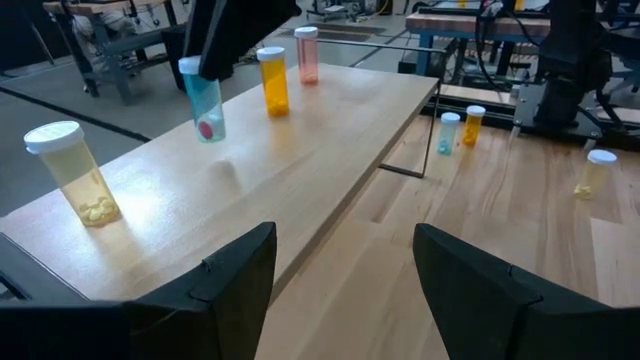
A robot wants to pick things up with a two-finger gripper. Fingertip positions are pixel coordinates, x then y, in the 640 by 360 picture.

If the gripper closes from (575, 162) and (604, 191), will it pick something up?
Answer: Yes

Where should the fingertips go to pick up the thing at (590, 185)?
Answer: [[568, 165], [617, 187]]

